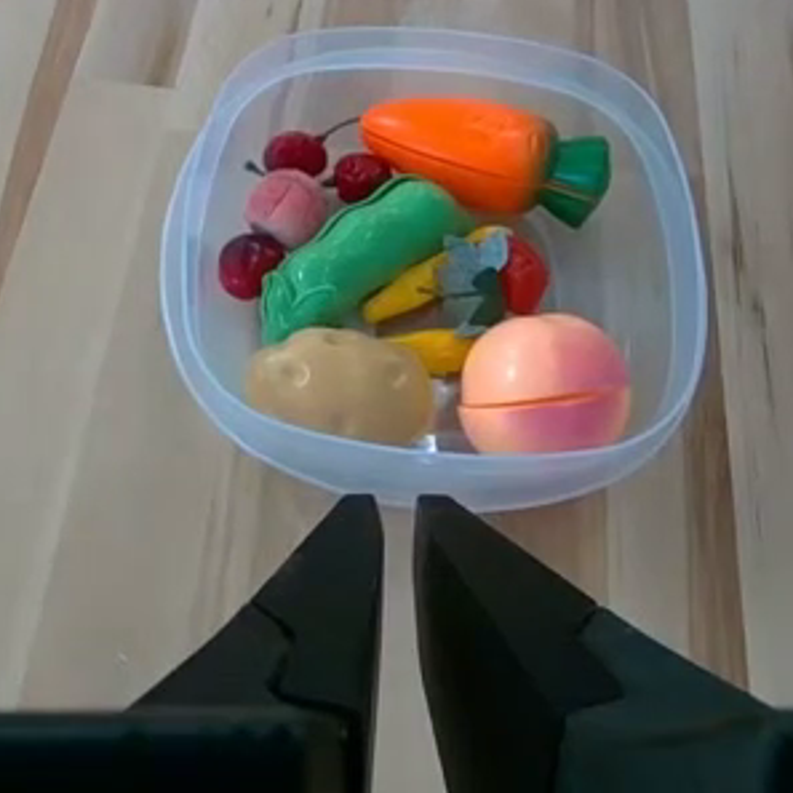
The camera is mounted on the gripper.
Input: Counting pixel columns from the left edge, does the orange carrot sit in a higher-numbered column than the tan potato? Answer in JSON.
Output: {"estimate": "yes"}
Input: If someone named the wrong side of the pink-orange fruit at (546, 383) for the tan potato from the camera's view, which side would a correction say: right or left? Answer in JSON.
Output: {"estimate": "left"}
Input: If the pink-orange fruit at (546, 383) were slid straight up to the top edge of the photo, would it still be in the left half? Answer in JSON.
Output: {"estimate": "no"}
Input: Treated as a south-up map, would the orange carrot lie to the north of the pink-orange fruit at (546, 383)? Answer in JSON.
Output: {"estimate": "no"}
